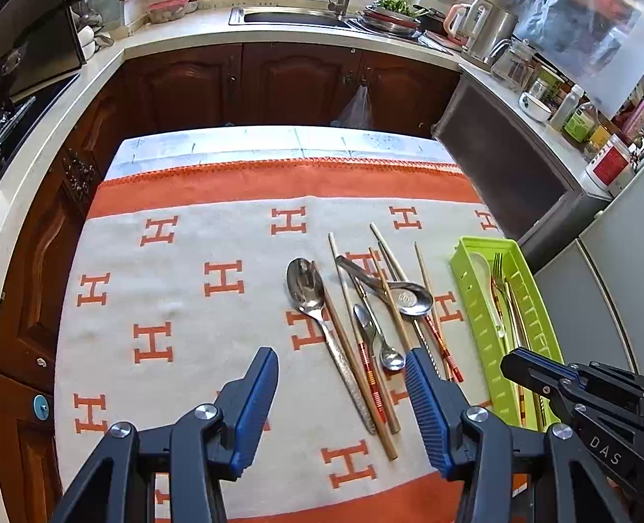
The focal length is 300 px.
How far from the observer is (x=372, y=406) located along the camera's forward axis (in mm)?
274

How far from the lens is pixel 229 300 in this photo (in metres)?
0.318

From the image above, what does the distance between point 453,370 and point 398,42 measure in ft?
3.225

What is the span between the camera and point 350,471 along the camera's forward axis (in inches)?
9.34

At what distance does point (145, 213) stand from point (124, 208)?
39 millimetres

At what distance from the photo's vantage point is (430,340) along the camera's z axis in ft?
1.081

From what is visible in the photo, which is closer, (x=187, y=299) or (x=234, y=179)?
(x=187, y=299)

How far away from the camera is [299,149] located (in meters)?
0.492

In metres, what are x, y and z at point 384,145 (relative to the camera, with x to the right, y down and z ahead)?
(0.119, -0.228, 0.549)

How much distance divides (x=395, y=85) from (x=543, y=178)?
57.4cm

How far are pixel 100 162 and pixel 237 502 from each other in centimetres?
72.4

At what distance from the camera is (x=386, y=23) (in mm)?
834

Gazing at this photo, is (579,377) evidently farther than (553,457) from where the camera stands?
Yes

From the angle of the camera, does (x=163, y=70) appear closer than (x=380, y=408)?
No

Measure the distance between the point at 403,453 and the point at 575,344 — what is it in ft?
2.153

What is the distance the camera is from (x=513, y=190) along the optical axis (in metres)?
0.736

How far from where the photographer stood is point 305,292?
322mm

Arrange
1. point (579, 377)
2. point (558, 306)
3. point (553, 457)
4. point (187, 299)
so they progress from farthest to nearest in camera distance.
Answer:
1. point (558, 306)
2. point (187, 299)
3. point (579, 377)
4. point (553, 457)

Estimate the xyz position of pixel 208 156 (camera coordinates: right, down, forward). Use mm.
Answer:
(-185, -171, 447)

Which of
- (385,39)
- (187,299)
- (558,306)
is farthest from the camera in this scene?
(385,39)

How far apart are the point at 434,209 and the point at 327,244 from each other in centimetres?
20.1

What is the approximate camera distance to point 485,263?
0.370 meters

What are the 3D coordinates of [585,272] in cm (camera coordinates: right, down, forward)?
(65.1, 1.3, 53.4)
